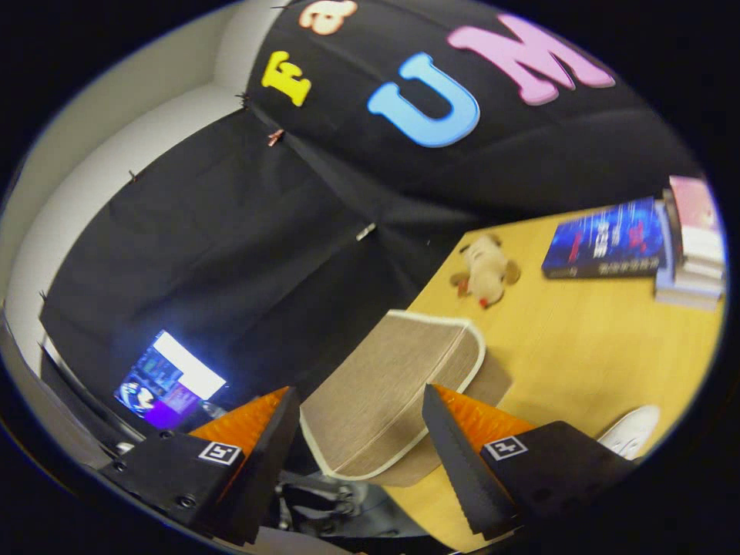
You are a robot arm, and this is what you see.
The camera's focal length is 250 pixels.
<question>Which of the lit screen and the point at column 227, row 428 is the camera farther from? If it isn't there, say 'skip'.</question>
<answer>The lit screen</answer>
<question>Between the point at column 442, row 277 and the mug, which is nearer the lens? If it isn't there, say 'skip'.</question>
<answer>skip</answer>
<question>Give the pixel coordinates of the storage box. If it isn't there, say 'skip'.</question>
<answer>column 395, row 371</answer>
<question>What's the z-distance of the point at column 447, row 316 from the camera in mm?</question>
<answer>618 mm</answer>
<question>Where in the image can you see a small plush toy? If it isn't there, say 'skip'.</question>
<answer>column 486, row 270</answer>
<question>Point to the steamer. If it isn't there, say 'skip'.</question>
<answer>skip</answer>
